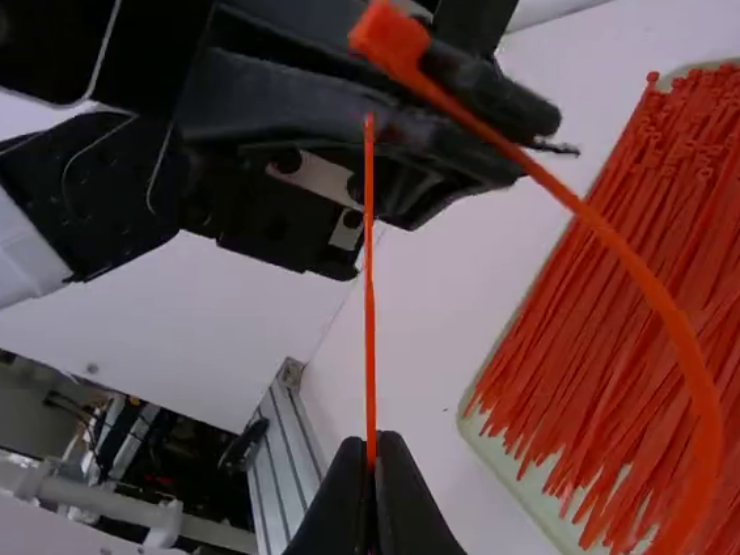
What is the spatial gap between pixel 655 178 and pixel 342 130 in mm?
405

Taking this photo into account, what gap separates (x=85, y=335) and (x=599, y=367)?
691 mm

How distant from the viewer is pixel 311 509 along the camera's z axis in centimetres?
6.6

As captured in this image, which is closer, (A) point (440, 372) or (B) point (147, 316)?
(A) point (440, 372)

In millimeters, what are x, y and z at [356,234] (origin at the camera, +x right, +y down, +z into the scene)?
(-4, -13, 158)

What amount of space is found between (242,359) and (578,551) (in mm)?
604

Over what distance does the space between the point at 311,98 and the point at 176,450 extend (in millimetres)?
1923

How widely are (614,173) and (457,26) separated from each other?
367mm

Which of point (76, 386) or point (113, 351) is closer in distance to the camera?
point (113, 351)

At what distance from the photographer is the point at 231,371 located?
828 millimetres

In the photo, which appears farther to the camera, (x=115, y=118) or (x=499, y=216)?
(x=499, y=216)

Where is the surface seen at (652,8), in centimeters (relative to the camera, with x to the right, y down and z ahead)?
(29.0, -27.7, 52.0)

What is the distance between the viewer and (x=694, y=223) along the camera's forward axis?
14.15 inches

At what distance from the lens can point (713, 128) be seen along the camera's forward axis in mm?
377

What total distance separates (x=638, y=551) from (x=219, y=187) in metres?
0.32

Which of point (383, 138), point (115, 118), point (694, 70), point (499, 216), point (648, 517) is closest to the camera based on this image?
point (383, 138)

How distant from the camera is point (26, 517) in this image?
312 mm

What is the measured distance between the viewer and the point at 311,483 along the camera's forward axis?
601mm

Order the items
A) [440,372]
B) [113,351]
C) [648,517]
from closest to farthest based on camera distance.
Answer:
[648,517] → [440,372] → [113,351]

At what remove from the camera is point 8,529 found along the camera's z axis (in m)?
0.30

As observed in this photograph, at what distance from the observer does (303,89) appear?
84mm

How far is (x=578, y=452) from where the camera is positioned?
1.182ft

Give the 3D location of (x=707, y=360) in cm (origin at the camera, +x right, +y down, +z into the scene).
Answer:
(20.4, 5.0, 30.8)
